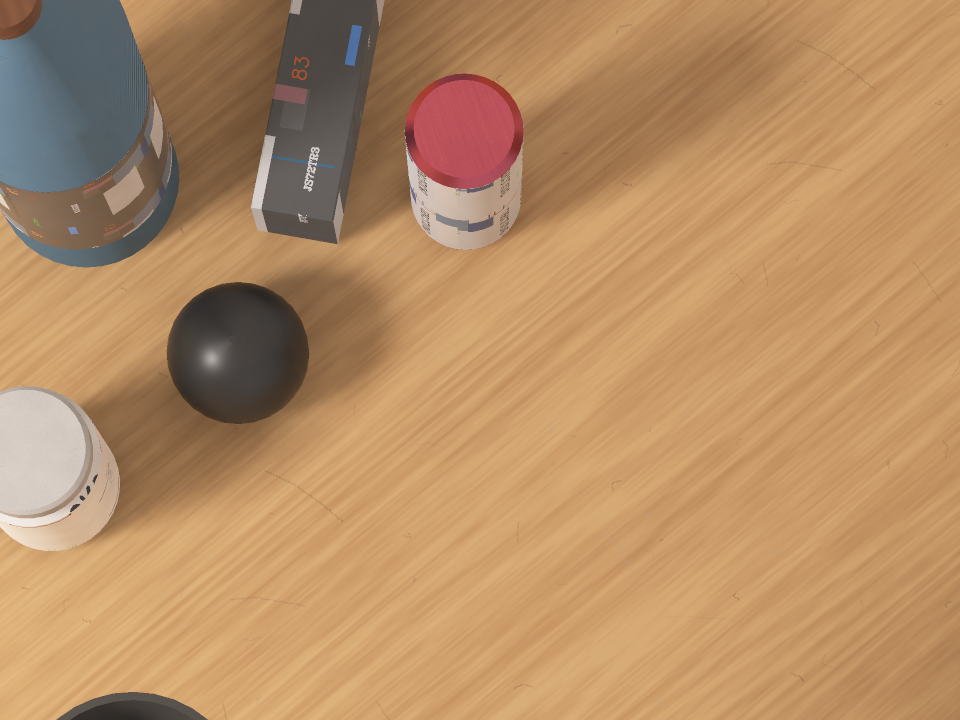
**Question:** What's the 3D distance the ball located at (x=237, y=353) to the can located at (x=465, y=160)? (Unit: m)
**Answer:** The straight-line distance between the ball located at (x=237, y=353) and the can located at (x=465, y=160) is 0.15 metres.

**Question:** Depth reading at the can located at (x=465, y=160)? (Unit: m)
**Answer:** The depth of the can located at (x=465, y=160) is 1.55 metres.

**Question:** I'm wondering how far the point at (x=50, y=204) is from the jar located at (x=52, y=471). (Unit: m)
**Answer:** In the real scene, the jar located at (x=52, y=471) and the point at (x=50, y=204) are separated by 0.12 metres, point to point.

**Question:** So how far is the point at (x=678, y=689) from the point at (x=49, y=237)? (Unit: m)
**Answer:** The segment joining the point at (x=678, y=689) and the point at (x=49, y=237) has a length of 0.36 metres.

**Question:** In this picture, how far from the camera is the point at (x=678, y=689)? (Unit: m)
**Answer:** The range from the camera to the point at (x=678, y=689) is 1.64 metres.

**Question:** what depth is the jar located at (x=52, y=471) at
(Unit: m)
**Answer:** From the lens, the jar located at (x=52, y=471) is about 1.55 metres away.

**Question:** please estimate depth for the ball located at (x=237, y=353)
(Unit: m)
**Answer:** From where the picture was taken, the ball located at (x=237, y=353) is about 1.60 metres away.

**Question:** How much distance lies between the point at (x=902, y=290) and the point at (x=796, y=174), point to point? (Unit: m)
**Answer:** From the point at (x=902, y=290) to the point at (x=796, y=174) it is 0.08 metres.

